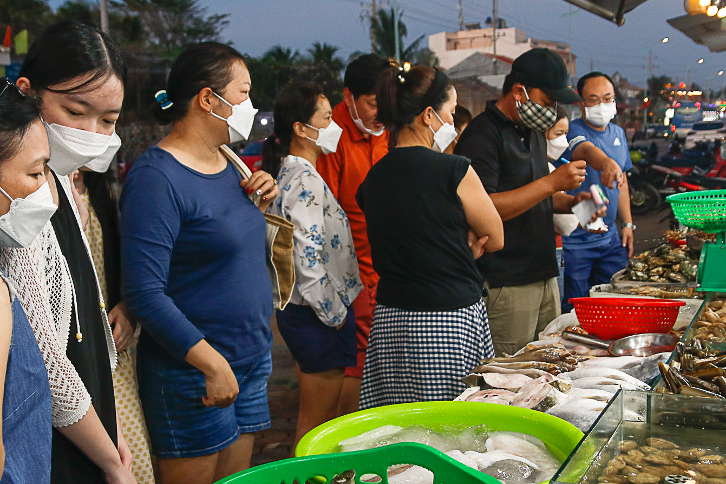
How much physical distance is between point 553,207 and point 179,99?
2261 mm

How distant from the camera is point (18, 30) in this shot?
2993 cm

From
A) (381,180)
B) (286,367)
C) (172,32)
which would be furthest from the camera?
(172,32)

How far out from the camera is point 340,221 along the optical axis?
3621 mm

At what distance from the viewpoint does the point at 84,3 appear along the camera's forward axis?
104 ft

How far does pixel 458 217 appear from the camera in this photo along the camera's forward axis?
2.86 m

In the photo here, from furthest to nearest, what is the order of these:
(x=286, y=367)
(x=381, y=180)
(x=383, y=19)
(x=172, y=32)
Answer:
1. (x=383, y=19)
2. (x=172, y=32)
3. (x=286, y=367)
4. (x=381, y=180)

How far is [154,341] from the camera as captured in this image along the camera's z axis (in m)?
2.30

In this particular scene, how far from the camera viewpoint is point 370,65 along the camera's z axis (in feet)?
13.6

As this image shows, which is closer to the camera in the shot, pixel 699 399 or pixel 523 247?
pixel 699 399

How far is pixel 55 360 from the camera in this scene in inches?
62.7

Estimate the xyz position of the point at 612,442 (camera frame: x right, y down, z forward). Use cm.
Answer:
(52, 42, 155)

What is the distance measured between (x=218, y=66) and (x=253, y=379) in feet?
3.52

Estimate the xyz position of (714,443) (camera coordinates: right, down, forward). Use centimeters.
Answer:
(78, 45, 166)

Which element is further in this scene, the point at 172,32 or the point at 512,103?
the point at 172,32

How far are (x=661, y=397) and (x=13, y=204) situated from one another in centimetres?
148

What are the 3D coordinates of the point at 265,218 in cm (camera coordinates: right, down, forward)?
(-35, -8, 261)

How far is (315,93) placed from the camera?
12.3ft

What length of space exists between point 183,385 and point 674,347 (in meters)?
1.67

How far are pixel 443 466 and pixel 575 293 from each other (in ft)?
12.0

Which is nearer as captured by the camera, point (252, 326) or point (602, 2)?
point (252, 326)

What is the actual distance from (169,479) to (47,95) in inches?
49.3

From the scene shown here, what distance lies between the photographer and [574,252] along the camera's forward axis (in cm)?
464
